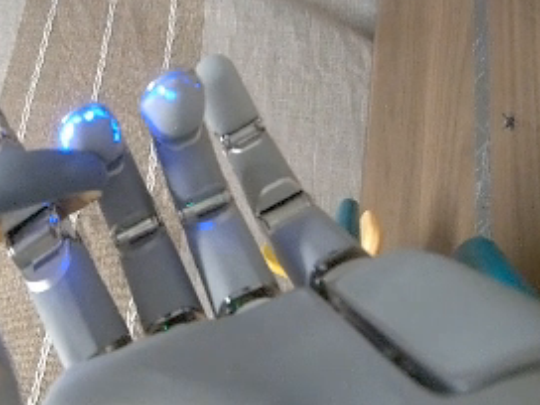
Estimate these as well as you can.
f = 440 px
In camera coordinates, the spot at pixel [20, 330] has a depth of 0.52 m.
By my estimate, the spot at pixel [298, 22] is 0.76 m from the camera.
Checking the spot at pixel [415, 195] against the spot at pixel [106, 66], the one with less depth is the spot at pixel [415, 195].
The spot at pixel [24, 292] and the spot at pixel [257, 92] sit about 0.44 m from each other.
As for the spot at pixel [257, 92] and the spot at pixel [24, 292], the farther away is the spot at pixel [257, 92].
